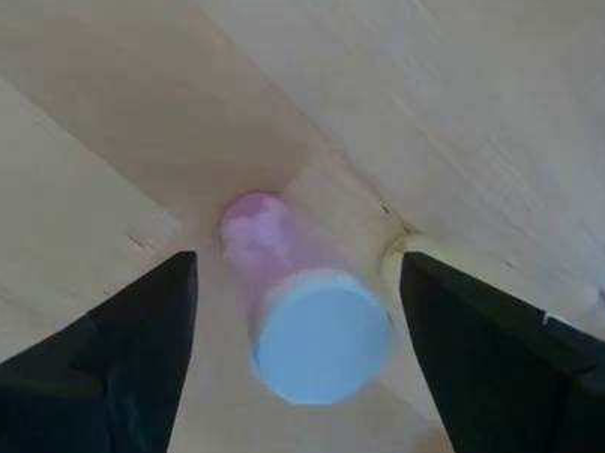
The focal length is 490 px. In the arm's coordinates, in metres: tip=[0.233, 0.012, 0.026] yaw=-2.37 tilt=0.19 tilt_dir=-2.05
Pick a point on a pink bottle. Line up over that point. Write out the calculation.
Pink bottle: pixel (322, 327)
Going straight down, the gripper lands at: (305, 274)
Gap right in the picture ≈ -0.003 m
Gap up in the picture ≈ 0.000 m
Picture right, in the arm's axes = (cos(yaw), sin(yaw)) = (cos(-2.37), sin(-2.37)) = (-0.717, -0.697)
Picture up, in the arm's axes = (-sin(yaw), cos(yaw)) = (0.697, -0.717)
Move = gap right × picture right + gap up × picture up = -0.003 × (-0.717, -0.697) + 0.000 × (0.697, -0.717) = (0.002, 0.002) m
Goal = tip + move = (0.233, 0.012) + (0.002, 0.002) = (0.235, 0.014) m
Distance to move = √(0.002² + 0.002²) = 0.003 m
Lined up already (within 0.02 m)? 0.003 < 0.02, so yes
